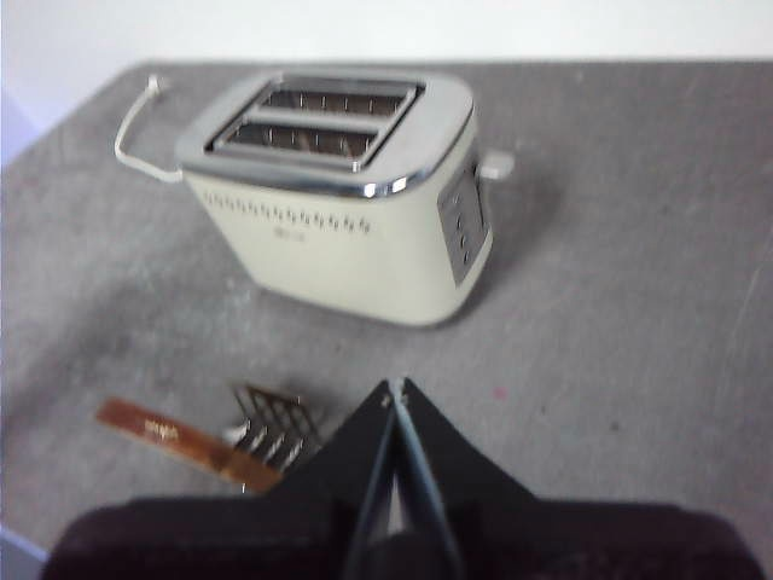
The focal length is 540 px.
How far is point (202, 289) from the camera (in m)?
0.608
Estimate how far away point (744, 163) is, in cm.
54.5
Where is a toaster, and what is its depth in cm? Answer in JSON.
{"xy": [339, 180], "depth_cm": 38.1}
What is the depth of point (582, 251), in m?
0.520
